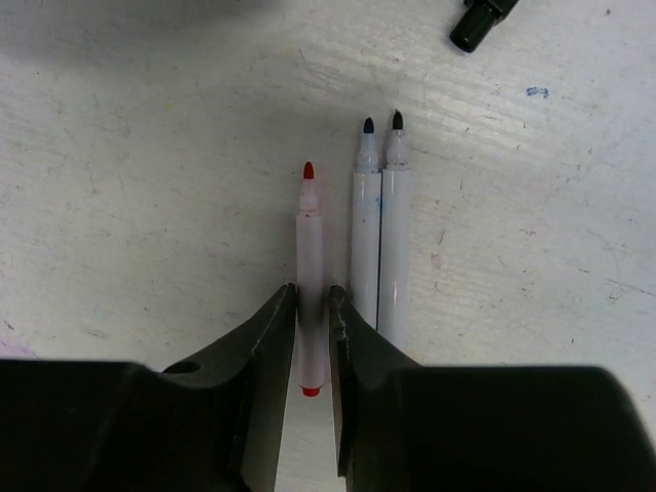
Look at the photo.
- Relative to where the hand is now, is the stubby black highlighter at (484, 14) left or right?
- right
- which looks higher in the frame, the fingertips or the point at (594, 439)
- the fingertips
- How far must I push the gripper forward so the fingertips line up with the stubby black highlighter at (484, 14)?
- 4.0 cm
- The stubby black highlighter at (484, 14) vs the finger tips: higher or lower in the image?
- higher
